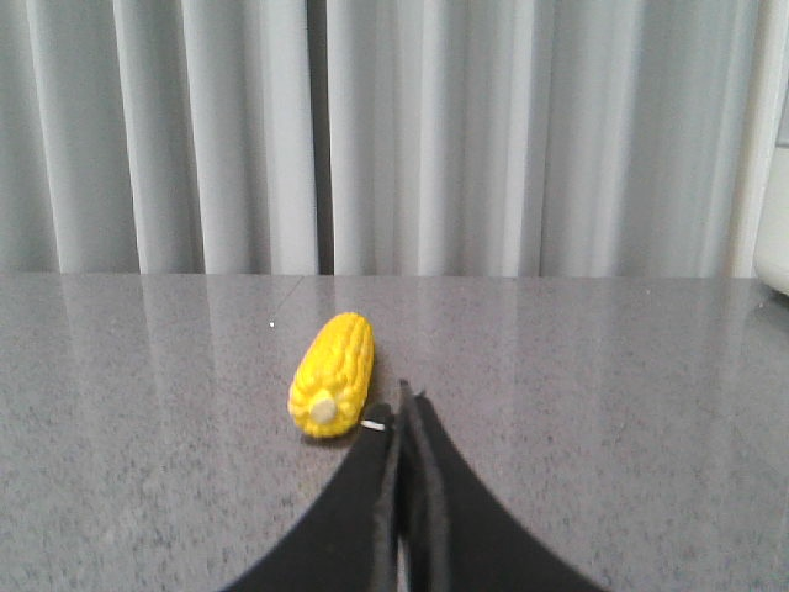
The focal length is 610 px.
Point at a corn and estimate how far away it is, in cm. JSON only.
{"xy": [333, 375], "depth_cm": 36.6}
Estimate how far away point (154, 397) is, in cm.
44.2
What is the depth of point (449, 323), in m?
0.602
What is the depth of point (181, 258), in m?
0.829
